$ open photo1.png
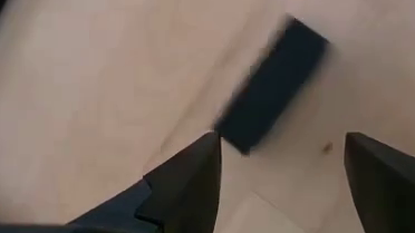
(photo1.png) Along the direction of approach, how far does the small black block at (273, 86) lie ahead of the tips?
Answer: ~40 mm
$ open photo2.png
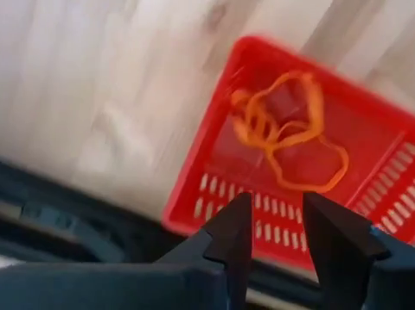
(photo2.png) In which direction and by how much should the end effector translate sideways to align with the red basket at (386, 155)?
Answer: right: 91 mm
